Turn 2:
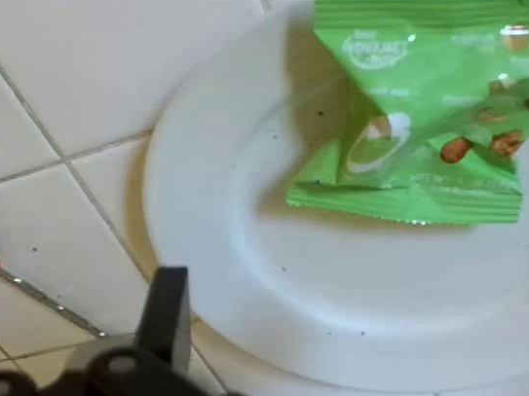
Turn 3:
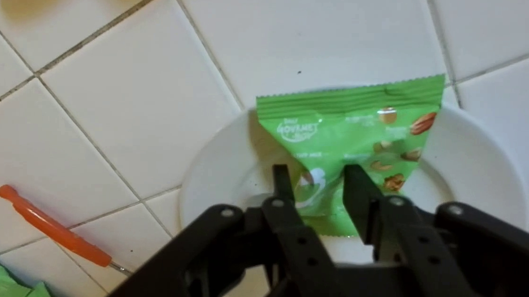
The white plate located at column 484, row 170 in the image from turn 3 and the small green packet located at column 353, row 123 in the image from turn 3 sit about 8.2 centimetres from each other.
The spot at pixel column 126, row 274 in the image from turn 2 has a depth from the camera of 35.5 centimetres.
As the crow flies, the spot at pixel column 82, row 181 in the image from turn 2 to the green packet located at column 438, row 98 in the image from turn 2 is 16.9 centimetres.
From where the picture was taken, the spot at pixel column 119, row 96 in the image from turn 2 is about 28.9 centimetres away.
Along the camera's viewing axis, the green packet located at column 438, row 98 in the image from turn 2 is 22.2 centimetres out.
